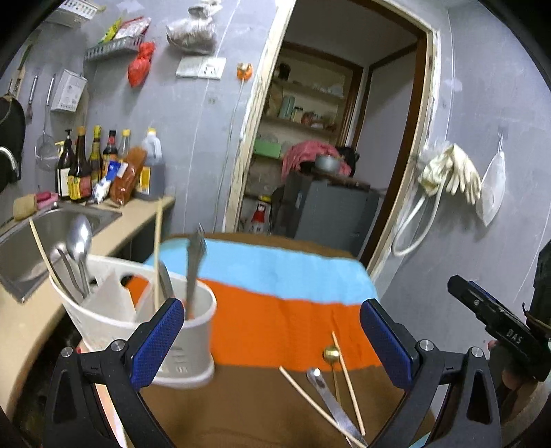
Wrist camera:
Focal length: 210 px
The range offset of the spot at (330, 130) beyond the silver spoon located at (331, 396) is 63.3 inches.
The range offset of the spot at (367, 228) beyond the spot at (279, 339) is 39.3 inches.
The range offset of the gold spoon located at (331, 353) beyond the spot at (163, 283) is 3.6 inches.
